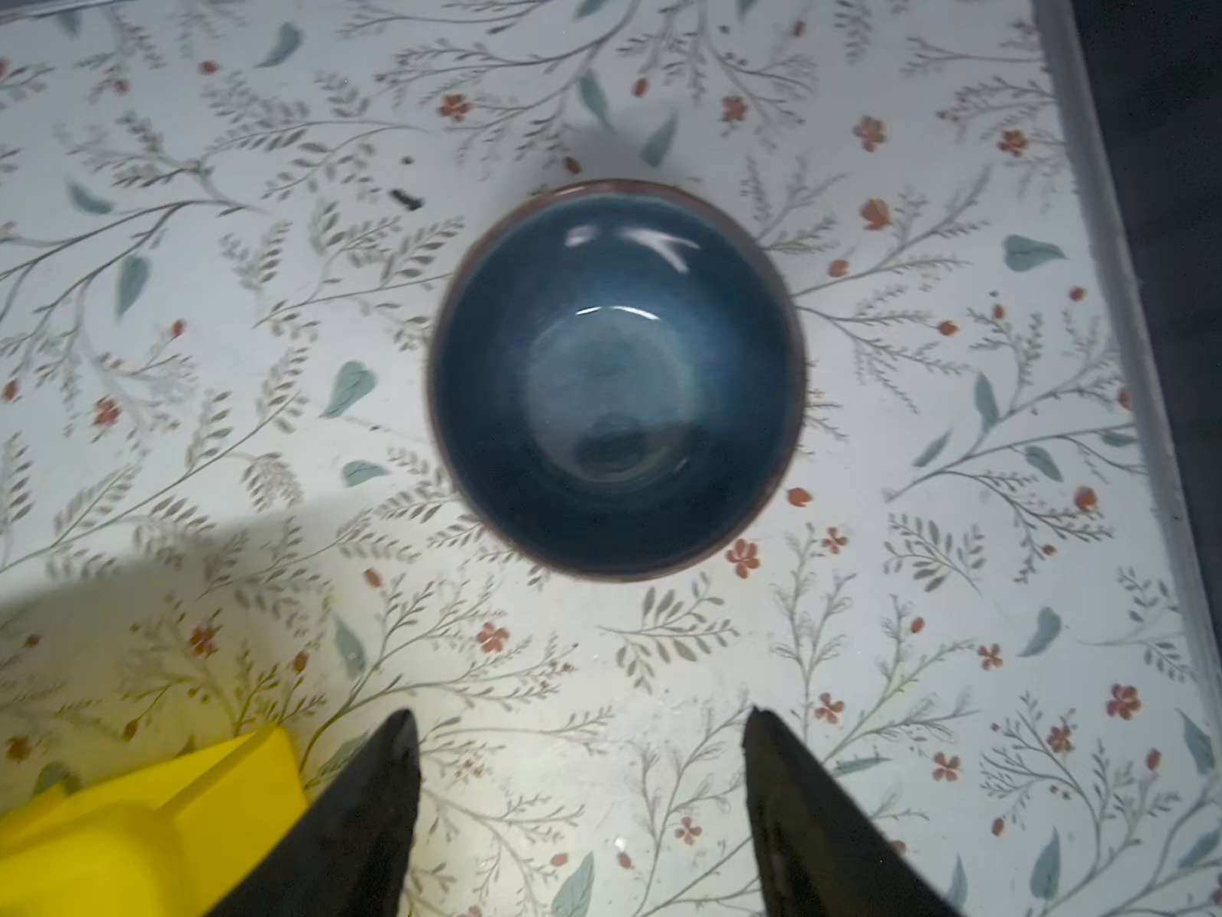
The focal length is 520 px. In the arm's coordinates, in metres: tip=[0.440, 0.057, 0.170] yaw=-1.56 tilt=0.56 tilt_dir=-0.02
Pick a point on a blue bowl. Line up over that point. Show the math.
Blue bowl: at (619, 351)
Where the gripper would land: (574, 589)
Error right in the picture ≈ 0.022 m
Error up in the picture ≈ 0.109 m
Picture right, in the arm's axes = (cos(yaw), sin(yaw)) = (cos(-1.56), sin(-1.56)) = (0.011, -1.000)
Picture up, in the arm's axes = (-sin(yaw), cos(yaw)) = (1.000, 0.011)
Move = error right × picture right + error up × picture up = 0.022 × (0.011, -1.000) + 0.109 × (1.000, 0.011) = (0.109, -0.021) m
New position = tip + move = (0.440, 0.057) + (0.109, -0.021) = (0.549, 0.036) m
Distance to move = √(0.109² + (-0.021)²) = 0.111 m
Lined up before the move (within 0.02 m)? 0.111 ≥ 0.02, so no
